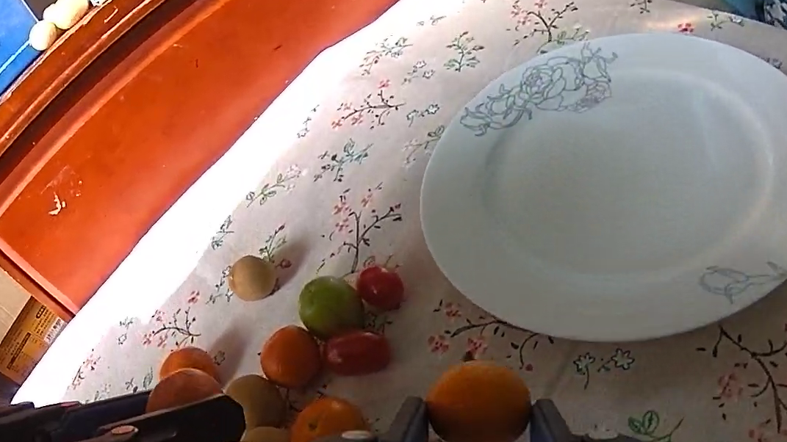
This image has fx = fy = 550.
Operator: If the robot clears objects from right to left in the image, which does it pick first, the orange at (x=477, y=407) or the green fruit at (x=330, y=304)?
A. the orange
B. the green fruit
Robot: A
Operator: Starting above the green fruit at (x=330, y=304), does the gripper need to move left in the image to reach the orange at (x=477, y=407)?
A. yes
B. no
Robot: B
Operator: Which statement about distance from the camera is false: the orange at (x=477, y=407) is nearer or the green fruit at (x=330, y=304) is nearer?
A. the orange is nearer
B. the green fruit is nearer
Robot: B
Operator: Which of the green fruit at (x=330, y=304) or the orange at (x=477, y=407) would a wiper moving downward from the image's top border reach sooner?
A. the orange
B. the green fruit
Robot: B
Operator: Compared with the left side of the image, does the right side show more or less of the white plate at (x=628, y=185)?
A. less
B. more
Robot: B
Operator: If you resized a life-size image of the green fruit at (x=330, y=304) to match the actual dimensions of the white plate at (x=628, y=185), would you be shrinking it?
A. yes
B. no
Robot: B
